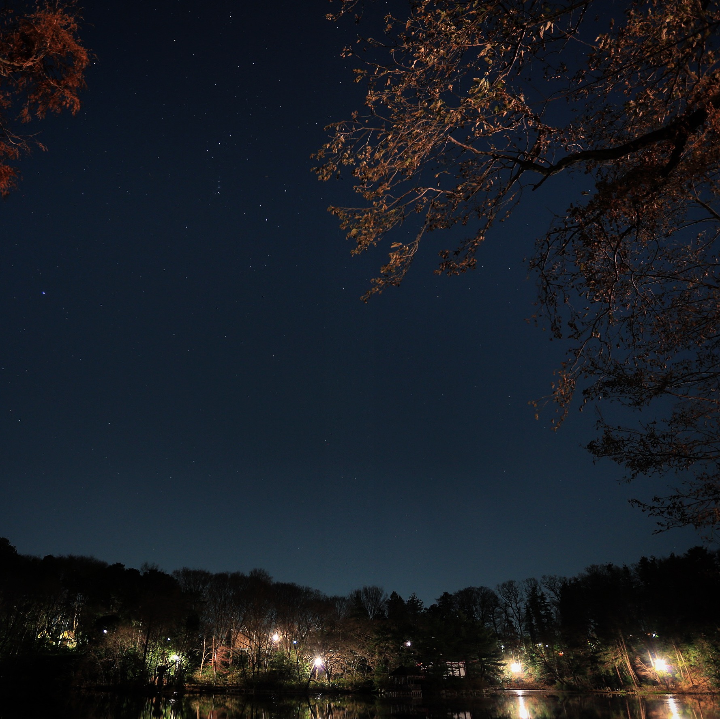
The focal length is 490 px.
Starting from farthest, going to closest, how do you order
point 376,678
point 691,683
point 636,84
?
point 376,678 → point 691,683 → point 636,84

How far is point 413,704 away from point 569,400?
33221 millimetres

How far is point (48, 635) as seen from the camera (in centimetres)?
3453

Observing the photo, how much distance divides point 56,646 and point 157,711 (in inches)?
546

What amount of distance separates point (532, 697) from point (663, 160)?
133ft

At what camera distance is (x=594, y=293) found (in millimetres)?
6445

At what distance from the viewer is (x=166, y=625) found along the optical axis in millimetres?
34008

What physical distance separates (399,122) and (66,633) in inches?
1992

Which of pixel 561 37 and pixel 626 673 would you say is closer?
pixel 561 37

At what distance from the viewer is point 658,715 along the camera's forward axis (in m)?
22.9

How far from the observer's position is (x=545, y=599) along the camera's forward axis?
57.9 metres

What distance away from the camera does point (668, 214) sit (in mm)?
6843

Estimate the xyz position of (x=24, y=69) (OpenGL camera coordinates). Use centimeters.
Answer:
(-399, 343, -570)

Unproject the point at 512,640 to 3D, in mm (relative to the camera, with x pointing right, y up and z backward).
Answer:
(14199, -26278, -45461)

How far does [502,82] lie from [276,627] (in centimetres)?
4286

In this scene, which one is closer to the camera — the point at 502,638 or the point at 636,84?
the point at 636,84

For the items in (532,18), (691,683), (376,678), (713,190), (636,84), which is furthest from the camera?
(376,678)

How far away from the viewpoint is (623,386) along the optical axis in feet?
23.1

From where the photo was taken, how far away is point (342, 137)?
564cm

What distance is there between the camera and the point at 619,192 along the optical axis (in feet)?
16.1

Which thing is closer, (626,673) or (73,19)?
(73,19)

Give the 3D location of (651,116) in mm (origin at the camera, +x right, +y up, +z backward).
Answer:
(3324, 2776, -5637)

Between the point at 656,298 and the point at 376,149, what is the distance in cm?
428
